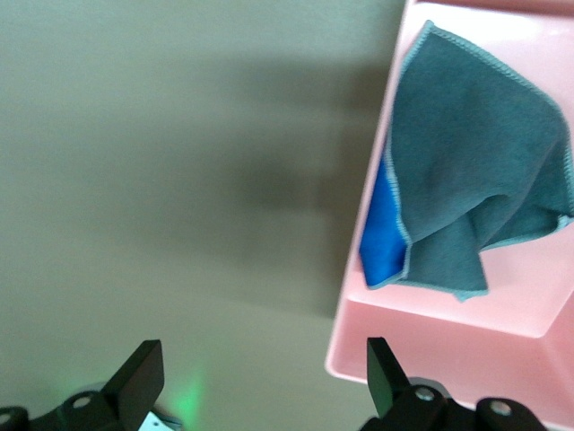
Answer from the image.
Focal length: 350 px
<question>From where the fingers are now, what move reaches the cloth seen at x=475, y=177? Give all three directions. Round it.</question>
<answer>Right by 16 cm, up by 8 cm, forward by 13 cm</answer>
<question>Tool tip moves 40 cm along its heading. Still short of the pink tray seen at x=503, y=343 afterwards?</question>
<answer>Nope</answer>
<question>how far to strafe and how far to raise or lower to aim at the pink tray seen at x=503, y=343
Round it.</question>
<answer>Right by 24 cm, down by 10 cm</answer>
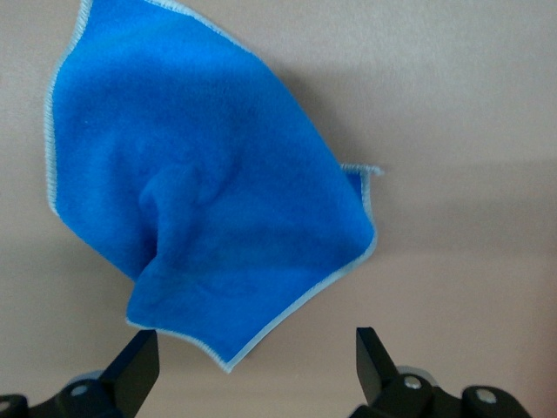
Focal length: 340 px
<question>From where the fingers are now, what move reaches the cloth seen at x=190, y=170? Give all three directions. Round it.</question>
<answer>Left by 5 cm, up by 8 cm, forward by 7 cm</answer>
